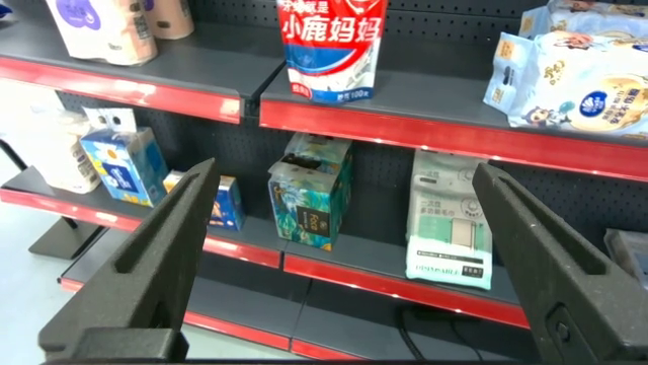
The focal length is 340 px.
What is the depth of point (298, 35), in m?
0.45
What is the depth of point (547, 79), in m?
0.39
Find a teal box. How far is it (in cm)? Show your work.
Pixel: (125, 155)
Opposite edges: (102, 180), (158, 149)
Span in the image = √((158 - 102)² + (180 - 149)²) = 64 px
Physical span ≈ 15.1 cm
Depth = focal length × physical span / span in the image = 340 × 15.1 / 64 = 80.2 cm
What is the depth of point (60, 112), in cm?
83.1
